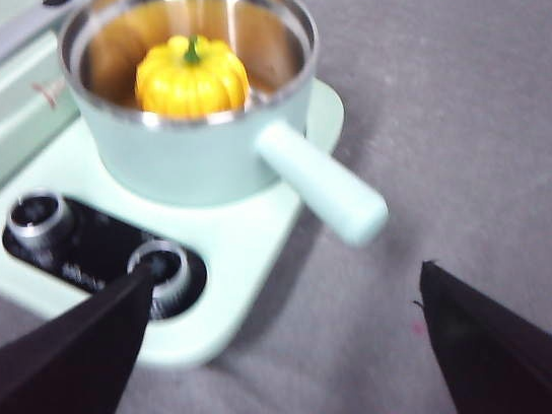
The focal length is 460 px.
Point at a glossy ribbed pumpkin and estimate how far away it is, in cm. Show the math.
Location: (191, 77)
Opposite edges: (136, 77), (247, 77)
Apparent size = 247 - 136 = 111 px
Real size: about 7.7 cm
Distance = focal length * real size / apparent size = 460 * 7.7 / 111 = 31.9 cm
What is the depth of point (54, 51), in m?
0.339
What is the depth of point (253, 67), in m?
0.346
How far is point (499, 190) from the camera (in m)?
0.401
